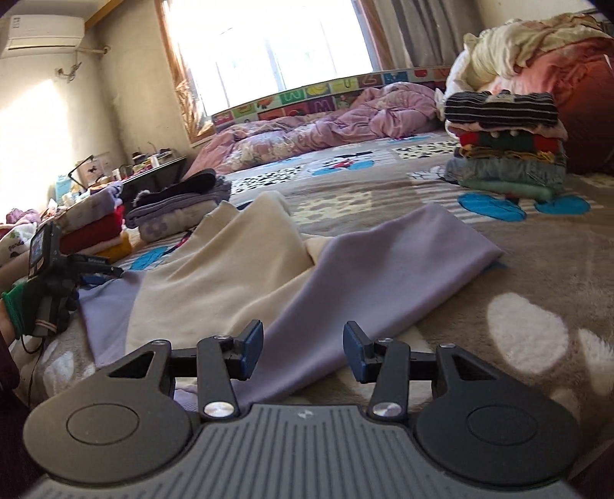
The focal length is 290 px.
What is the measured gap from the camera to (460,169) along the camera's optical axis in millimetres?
423

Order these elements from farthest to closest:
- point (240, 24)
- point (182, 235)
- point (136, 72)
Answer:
point (136, 72) > point (240, 24) > point (182, 235)

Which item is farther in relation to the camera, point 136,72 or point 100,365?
point 136,72

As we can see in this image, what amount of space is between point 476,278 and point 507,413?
208 mm

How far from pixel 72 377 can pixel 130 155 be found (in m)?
2.499

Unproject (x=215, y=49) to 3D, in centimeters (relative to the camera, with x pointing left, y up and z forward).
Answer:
(65.2, 155.7, 162.6)

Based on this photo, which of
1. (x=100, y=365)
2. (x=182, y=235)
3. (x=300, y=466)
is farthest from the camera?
(x=182, y=235)

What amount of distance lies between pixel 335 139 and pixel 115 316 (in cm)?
139.9

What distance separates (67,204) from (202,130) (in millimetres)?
1121

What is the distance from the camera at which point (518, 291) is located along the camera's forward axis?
189 millimetres

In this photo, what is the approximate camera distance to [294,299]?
9.06 inches

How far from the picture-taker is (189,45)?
1.622m

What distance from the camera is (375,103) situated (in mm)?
1479

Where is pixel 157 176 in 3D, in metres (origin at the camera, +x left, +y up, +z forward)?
(1.214, 0.694, 2.106)

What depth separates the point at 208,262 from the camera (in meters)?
0.369

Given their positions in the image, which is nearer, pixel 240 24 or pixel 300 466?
pixel 300 466

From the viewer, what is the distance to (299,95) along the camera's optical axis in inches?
66.16

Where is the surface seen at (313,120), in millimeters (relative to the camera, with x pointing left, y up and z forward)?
(-68, 888, 1678)

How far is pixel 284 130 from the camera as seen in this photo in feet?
5.396

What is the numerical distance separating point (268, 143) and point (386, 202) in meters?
1.265

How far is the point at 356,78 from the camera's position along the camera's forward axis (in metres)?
1.561

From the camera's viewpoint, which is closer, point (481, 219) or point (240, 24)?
point (481, 219)

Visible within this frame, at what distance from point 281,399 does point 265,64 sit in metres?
2.120
